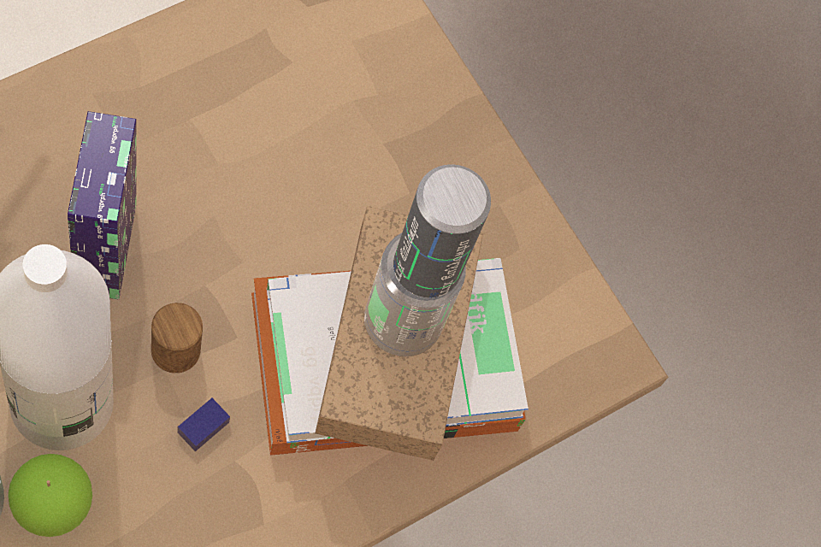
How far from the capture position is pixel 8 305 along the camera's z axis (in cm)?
130.2

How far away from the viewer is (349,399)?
57.91 inches

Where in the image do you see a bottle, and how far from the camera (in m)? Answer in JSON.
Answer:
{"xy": [56, 348], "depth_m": 1.313}

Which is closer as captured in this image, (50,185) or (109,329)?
(109,329)

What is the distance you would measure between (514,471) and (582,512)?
0.334 feet

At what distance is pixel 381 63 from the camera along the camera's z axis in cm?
171.5

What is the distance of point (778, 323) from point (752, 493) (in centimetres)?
24.6

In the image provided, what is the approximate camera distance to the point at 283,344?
60.34 inches

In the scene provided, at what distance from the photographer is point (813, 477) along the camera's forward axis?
238.7cm

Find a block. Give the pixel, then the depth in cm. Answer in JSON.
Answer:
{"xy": [203, 424], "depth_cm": 154.1}

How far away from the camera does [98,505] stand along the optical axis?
4.985 feet

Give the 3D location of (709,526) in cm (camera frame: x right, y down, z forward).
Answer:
(38.7, 32.8, 234.1)

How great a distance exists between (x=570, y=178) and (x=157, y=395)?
106.4 centimetres

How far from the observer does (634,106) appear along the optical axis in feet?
8.39

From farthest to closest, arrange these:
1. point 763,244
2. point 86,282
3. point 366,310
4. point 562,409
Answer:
point 763,244, point 562,409, point 366,310, point 86,282

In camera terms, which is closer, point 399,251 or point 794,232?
point 399,251

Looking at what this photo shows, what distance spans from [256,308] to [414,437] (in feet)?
0.71

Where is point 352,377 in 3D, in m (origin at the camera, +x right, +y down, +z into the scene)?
(-0.047, 0.085, 1.479)

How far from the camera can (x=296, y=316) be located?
1544 mm
